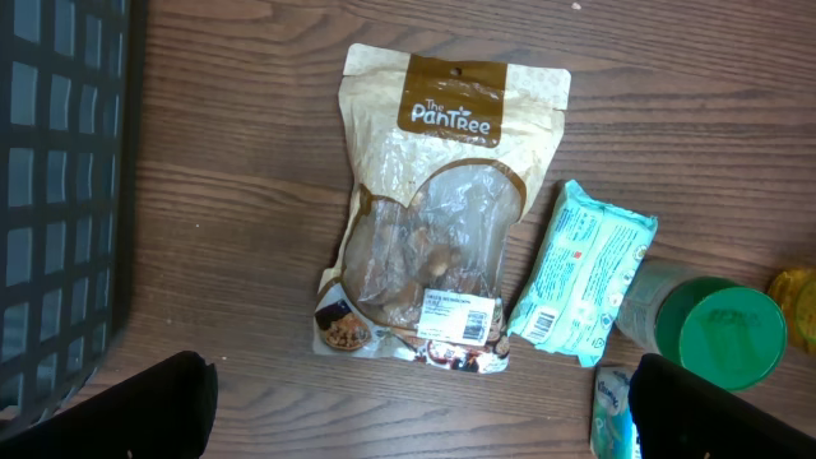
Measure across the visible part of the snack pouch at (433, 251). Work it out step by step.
True size ≈ 21.5 cm
Edges: (420, 361), (457, 62)
Size in pixels = √((457 − 420)² + (361 − 62)²) = 301 px
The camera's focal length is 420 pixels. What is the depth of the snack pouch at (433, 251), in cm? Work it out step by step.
Distance = focal length × true size / size in pixels = 420 × 21.5 / 301 = 30.0 cm
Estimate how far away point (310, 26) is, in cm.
29.5
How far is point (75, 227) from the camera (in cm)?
22.4
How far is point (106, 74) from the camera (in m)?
0.238
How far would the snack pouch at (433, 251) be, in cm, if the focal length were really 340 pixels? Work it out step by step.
Distance = focal length × true size / size in pixels = 340 × 21.5 / 301 = 24.3 cm
